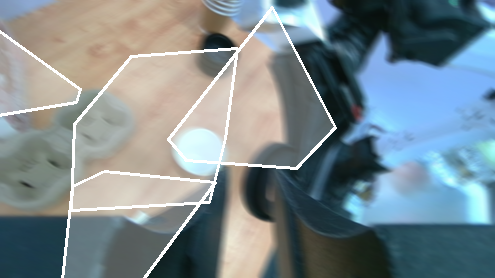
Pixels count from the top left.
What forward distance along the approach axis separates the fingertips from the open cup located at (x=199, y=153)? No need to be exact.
23 centimetres
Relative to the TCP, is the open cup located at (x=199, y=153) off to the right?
No
